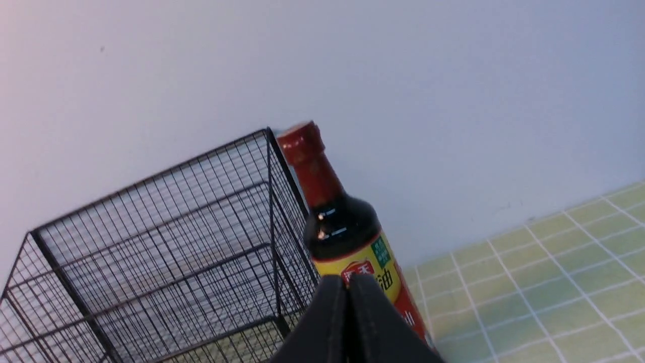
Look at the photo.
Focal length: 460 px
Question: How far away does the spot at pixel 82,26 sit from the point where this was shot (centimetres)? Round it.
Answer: 52 centimetres

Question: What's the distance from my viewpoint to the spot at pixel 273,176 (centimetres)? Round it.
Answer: 56 centimetres

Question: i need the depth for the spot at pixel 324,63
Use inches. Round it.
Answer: 21 inches

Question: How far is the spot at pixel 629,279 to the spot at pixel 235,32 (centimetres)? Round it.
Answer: 48 centimetres

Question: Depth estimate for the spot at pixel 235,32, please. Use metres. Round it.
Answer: 0.52 metres

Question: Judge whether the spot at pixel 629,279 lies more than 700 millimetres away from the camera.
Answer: nope

